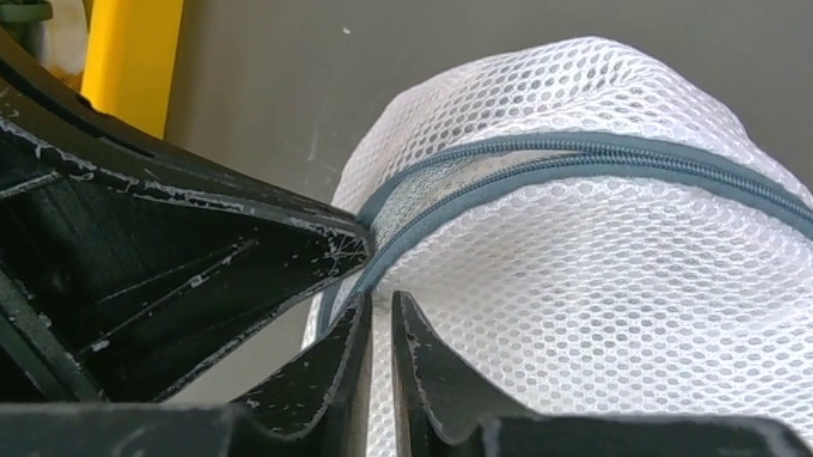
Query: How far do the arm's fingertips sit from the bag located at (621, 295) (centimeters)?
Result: 7.2 cm
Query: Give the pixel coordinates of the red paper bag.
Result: I can't find the red paper bag in this picture.
